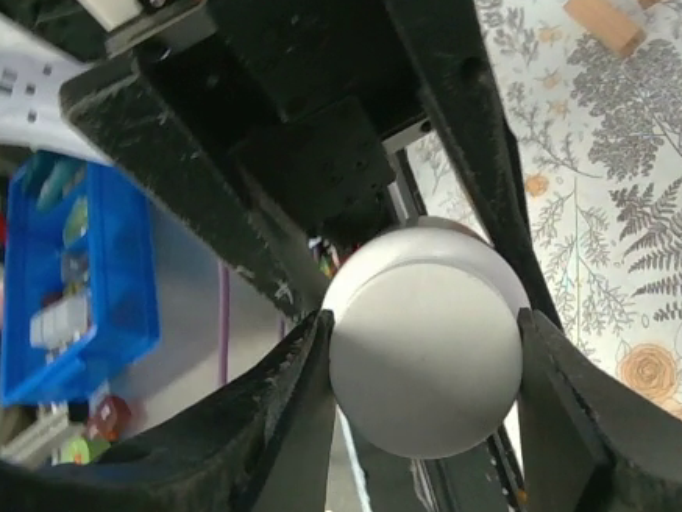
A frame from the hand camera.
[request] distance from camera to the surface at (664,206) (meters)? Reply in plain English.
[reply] The surface at (664,206) sits about 0.454 meters away.
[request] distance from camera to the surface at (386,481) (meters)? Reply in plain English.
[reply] The surface at (386,481) sits about 0.549 meters away.
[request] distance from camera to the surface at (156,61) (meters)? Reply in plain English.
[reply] The surface at (156,61) sits about 0.170 meters away.
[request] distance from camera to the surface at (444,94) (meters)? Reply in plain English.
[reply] The surface at (444,94) sits about 0.170 meters away.
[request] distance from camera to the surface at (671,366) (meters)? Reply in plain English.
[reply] The surface at (671,366) sits about 0.424 meters away.
